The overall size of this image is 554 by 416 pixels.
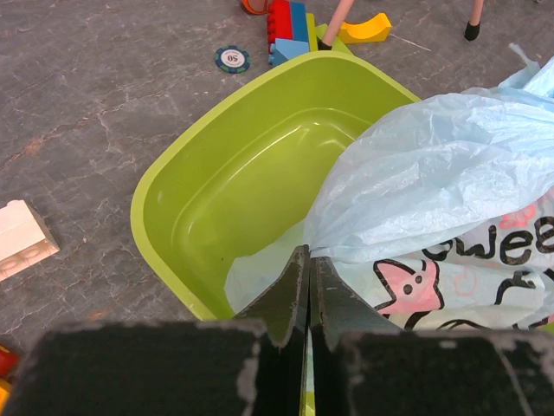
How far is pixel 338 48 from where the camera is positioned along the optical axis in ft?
1.493

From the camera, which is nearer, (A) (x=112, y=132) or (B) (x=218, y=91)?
(A) (x=112, y=132)

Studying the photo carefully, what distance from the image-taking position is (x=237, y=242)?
35.0 centimetres

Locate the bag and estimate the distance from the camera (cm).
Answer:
(462, 173), 15.1 cm

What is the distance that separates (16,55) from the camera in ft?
1.303

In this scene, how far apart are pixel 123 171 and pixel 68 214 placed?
0.059 meters

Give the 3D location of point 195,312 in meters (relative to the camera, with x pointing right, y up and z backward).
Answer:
(-0.052, -0.067, -0.246)

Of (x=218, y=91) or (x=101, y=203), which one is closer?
(x=101, y=203)

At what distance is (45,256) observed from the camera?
32.2 centimetres

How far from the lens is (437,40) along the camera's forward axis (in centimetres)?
51.6

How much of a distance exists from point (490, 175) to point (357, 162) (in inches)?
2.24

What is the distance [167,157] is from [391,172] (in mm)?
186

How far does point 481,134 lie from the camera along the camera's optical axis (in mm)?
153

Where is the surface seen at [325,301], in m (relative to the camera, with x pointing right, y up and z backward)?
(0.012, -0.023, -0.090)

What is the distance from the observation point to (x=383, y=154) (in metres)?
0.161

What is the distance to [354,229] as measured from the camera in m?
0.147

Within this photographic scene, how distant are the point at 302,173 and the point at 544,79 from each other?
9.75 inches

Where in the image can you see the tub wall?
(202, 147)

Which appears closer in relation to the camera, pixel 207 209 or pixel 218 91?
pixel 207 209
